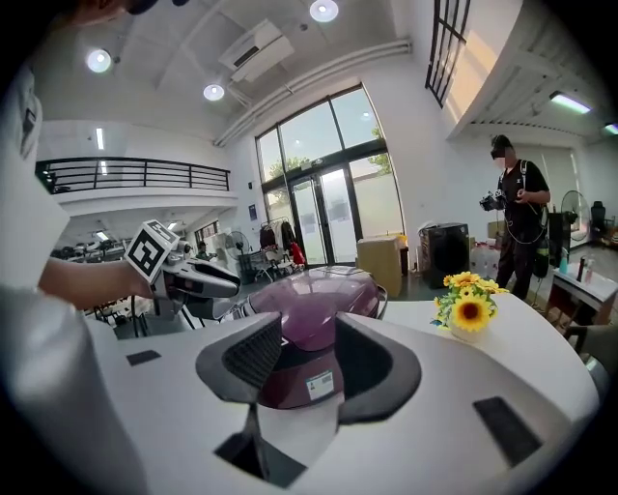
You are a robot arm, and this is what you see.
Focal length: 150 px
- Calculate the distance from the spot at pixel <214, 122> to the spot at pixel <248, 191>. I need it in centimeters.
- Approximately 305 centimeters.
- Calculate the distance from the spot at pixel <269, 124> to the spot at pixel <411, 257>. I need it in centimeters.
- Approximately 523 centimeters.
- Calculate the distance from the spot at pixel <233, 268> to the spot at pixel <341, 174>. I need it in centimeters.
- Approximately 428 centimeters.
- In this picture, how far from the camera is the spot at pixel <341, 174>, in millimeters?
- Approximately 3177 millimeters.
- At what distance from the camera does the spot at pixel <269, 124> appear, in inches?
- Approximately 146 inches.
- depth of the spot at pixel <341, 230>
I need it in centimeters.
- Approximately 343 centimeters.
